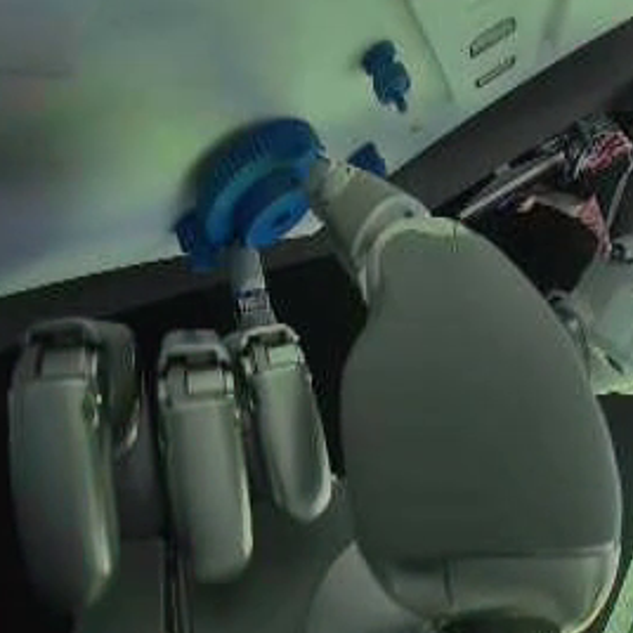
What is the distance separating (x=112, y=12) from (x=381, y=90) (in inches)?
3.55

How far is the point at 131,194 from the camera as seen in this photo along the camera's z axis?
109 millimetres

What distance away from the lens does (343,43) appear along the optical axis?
0.091 metres

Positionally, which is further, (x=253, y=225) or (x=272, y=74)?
(x=253, y=225)

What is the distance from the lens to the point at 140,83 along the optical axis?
0.222 feet

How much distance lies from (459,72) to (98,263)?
0.191 meters

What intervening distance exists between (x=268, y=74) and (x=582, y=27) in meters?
0.183

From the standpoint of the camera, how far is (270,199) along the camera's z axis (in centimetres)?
12.5

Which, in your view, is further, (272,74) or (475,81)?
(475,81)

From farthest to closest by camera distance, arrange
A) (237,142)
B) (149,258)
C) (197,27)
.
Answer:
1. (149,258)
2. (237,142)
3. (197,27)

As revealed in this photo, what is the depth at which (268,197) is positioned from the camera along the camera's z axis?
12.4 cm

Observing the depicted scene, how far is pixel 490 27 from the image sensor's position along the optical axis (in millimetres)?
94

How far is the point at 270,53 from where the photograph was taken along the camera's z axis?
0.082m

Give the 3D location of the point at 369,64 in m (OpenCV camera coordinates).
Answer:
(0.019, -0.075, 0.103)

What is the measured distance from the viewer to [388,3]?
3.12 inches

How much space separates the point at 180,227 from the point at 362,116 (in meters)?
0.099

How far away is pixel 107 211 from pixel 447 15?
0.138 m

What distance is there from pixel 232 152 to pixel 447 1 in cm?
8.8

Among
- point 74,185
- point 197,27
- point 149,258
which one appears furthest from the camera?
point 149,258

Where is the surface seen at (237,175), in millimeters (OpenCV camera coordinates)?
(-30, -42, 115)

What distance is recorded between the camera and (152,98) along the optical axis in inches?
2.93

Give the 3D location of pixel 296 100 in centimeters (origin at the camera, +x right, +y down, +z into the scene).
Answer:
(-0.8, -6.5, 11.0)

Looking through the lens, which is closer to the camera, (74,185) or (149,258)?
(74,185)
